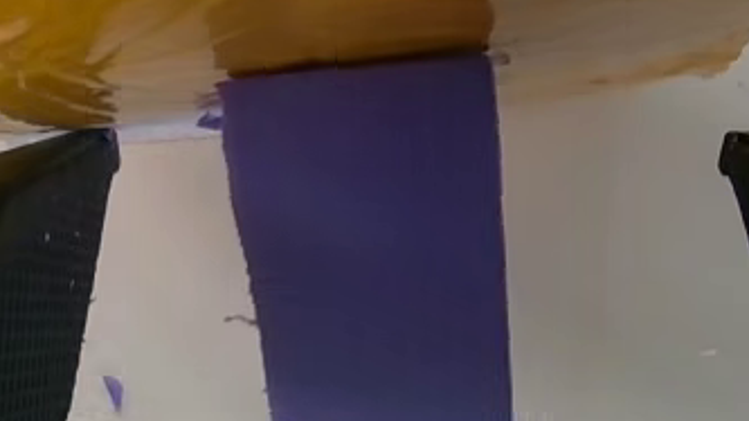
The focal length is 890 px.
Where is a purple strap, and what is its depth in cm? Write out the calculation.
Location: (365, 176)
Endpoints: (255, 299), (502, 278)
Apparent size = sqrt((502 - 255)**2 + (299 - 278)**2) = 248 px
Physical size ~ 2.4 cm
Distance from the camera = focal length * physical size / apparent size = 890 * 2.4 / 248 = 8.6 cm
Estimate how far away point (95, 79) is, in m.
0.084
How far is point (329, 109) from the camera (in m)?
0.082
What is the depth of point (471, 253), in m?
0.085
